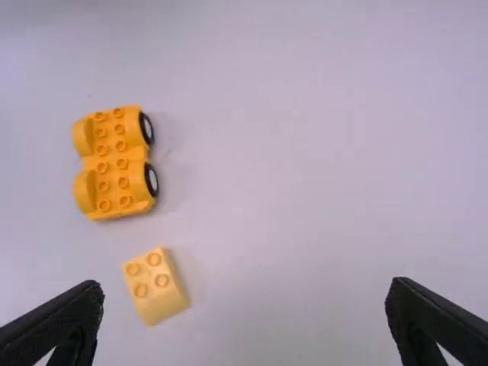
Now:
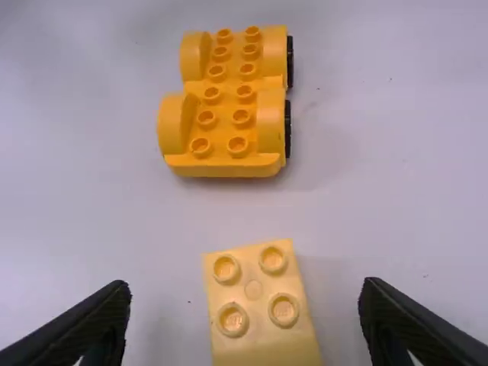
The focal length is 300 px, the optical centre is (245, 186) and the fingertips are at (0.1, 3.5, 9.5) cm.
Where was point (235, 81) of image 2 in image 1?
[114, 154]
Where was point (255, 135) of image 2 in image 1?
[132, 192]
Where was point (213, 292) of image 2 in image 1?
[128, 280]
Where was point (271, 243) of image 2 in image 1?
[151, 251]
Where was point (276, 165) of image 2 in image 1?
[148, 205]
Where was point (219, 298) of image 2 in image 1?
[132, 282]
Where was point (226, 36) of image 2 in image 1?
[101, 119]
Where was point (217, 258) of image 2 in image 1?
[127, 265]
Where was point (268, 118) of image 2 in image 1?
[136, 184]
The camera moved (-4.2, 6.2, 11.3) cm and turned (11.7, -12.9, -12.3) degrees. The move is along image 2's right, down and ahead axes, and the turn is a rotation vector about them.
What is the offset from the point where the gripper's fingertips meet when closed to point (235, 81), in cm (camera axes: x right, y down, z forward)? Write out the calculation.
Same point in image 1: (114, 154)
Lens distortion: small
Corrected for the turn = (114, 154) rotated by (-11.7, 12.9, 12.3) degrees = (191, 197)
Disparity in y = 197 − 81 = 116 px
Pixels from centre = 197 − 186 = 11 px
Depth = (focal length × move down − pixels from centre × move ahead) ÷ disparity = (300 × 6.2 − 11 × 11.3) ÷ 116 = (1860 − 124.3) ÷ 116 = 1735.7 ÷ 116 = 15.0 cm
Right of the camera = (x − centre x) × depth ÷ focal length = (235 − 245) × 15.0 ÷ 300 = -0.5 cm
Down from the camera = (y − centre y) × depth ÷ focal length = (81 − 186) × 15.0 ÷ 300 = -5.2 cm
Offset = (right, down, depth) − fingertips = (-0.5, -5.2, 15.0) − (0.1, 3.5, 9.5) = (-0.6, -8.7, 5.5) cm
Would closing now pinch that exact spot? no
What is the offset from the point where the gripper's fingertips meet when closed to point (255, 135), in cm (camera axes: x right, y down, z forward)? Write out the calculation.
Same point in image 1: (132, 192)
Lens distortion: small
Corrected for the turn = (132, 192) rotated by (-11.7, 12.9, 12.3) degrees = (197, 236)
Disparity in y = 236 − 135 = 101 px
Pixels from centre = 236 − 186 = 50 px
Depth = (focal length × move down − pixels from centre × move ahead) ÷ disparity = (300 × 6.2 − 50 × 11.3) ÷ 101 = (1860 − 565) ÷ 101 = 1295 ÷ 101 = 12.8 cm
Right of the camera = (x − centre x) × depth ÷ focal length = (255 − 245) × 12.8 ÷ 300 = 0.4 cm
Down from the camera = (y − centre y) × depth ÷ focal length = (135 − 186) × 12.8 ÷ 300 = -2.2 cm
Offset = (right, down, depth) − fingertips = (0.4, -2.2, 12.8) − (0.1, 3.5, 9.5) = (0.3, -5.7, 3.3) cm
Would closing now pinch that exact spot? no
